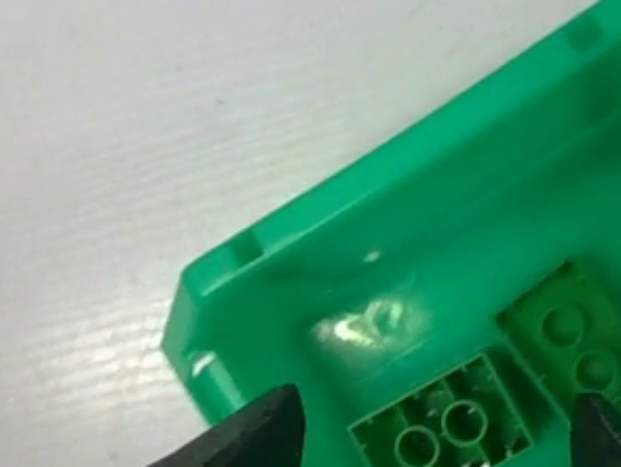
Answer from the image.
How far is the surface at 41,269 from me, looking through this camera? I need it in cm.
Close to 30 centimeters.
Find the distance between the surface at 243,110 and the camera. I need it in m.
I'd estimate 0.28 meters.
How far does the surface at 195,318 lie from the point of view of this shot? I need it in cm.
Roughly 20 centimeters from the viewpoint.
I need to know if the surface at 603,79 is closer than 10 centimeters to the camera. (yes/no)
No
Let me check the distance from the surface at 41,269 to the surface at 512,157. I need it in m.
My estimate is 0.17 meters.
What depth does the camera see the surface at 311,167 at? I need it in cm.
Looks like 27 centimeters.
